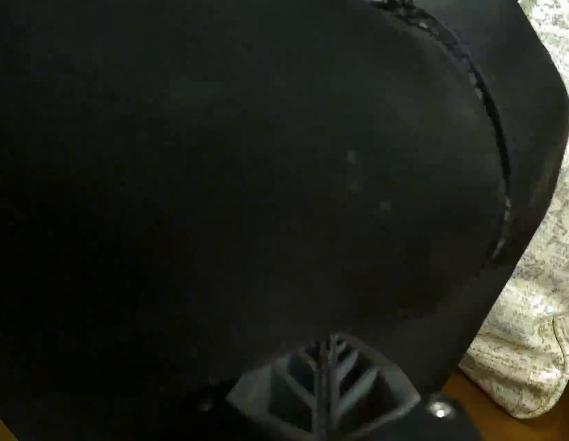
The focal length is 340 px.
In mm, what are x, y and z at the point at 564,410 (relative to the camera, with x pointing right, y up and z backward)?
(253, -171, -239)

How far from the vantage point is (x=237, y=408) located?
0.07m

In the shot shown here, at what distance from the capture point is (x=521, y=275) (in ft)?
0.67

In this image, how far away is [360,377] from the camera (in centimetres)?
8.5

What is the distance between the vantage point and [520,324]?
0.21 meters

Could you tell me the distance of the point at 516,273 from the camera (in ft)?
0.67

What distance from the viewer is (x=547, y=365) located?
0.22 meters

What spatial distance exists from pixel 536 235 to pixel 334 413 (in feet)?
0.64

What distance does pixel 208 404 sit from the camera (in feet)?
0.25

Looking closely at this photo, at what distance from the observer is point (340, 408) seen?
7.4cm

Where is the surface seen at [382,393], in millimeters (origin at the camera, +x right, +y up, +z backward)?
(24, -43, -77)

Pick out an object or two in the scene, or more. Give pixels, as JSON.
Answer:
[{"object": "black fabric", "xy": [170, 149]}]
